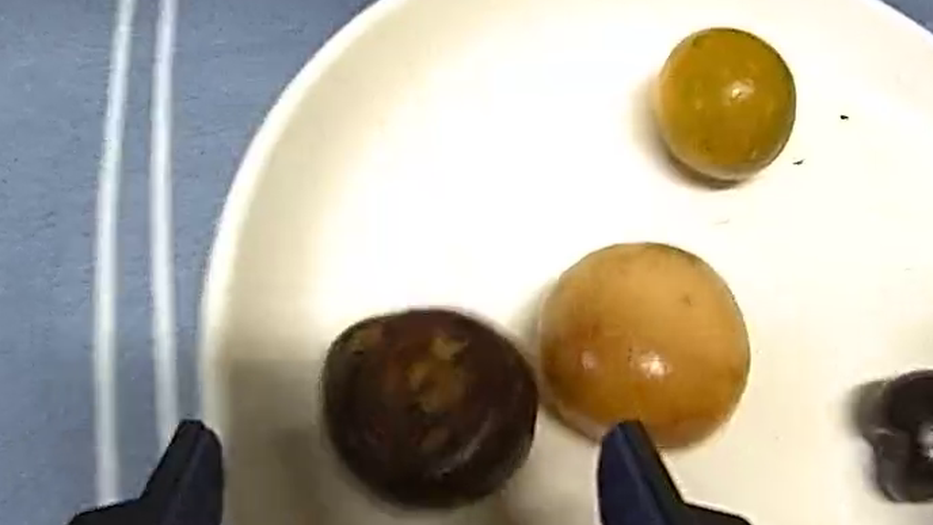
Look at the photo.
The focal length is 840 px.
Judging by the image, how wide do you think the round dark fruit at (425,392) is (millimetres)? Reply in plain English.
Side to side, the width of the round dark fruit at (425,392) is about 40 millimetres.

